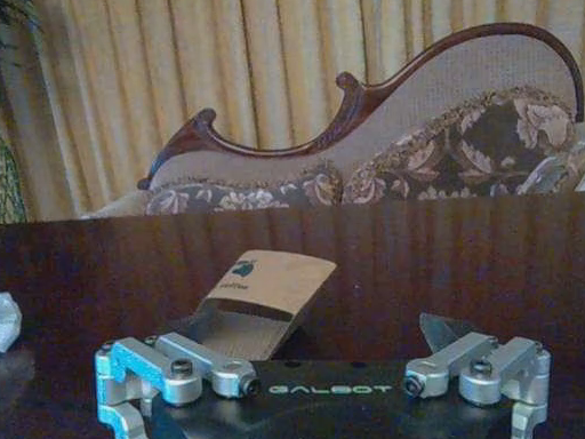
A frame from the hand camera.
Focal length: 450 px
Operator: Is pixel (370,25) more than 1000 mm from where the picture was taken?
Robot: yes
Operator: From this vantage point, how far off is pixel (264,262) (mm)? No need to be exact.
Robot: 294 mm
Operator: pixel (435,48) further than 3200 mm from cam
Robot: no
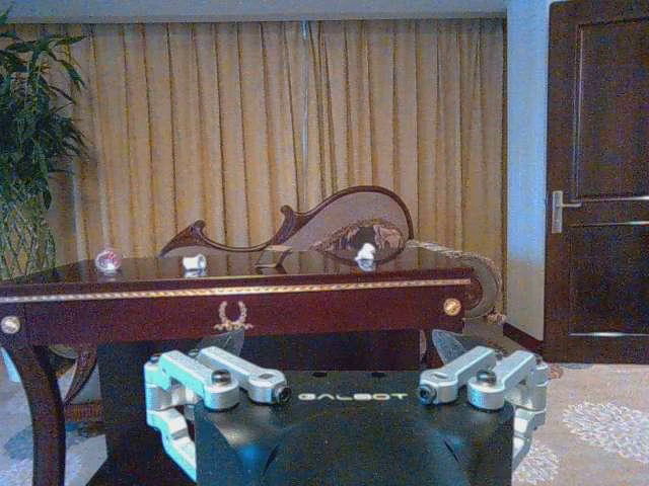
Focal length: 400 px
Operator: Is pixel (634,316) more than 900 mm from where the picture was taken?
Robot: yes
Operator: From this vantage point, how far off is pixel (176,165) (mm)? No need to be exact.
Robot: 2963 mm
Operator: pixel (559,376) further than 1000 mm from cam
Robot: yes
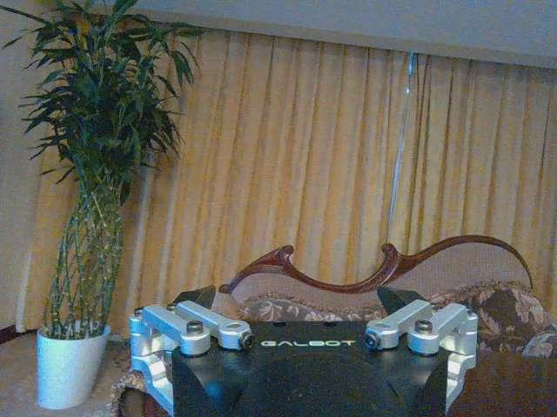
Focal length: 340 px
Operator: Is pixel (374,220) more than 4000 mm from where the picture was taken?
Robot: no
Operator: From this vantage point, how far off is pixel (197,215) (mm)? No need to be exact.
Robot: 2397 mm
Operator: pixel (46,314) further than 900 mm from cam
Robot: yes
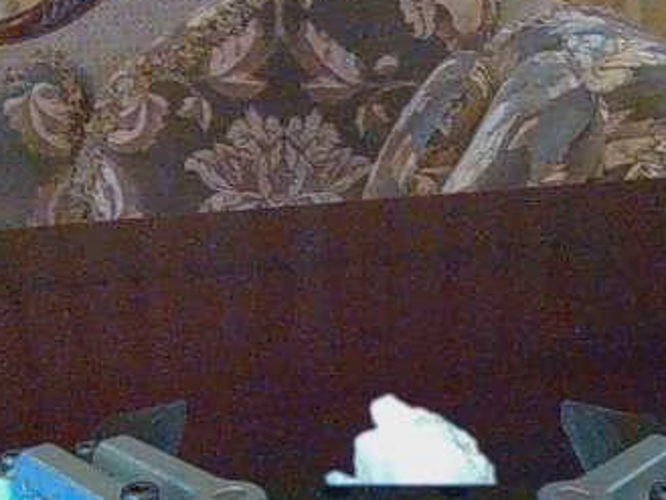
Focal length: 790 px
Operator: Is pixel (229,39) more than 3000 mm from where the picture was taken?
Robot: no
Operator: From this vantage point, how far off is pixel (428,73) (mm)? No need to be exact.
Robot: 1297 mm
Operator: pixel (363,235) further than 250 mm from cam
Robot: yes
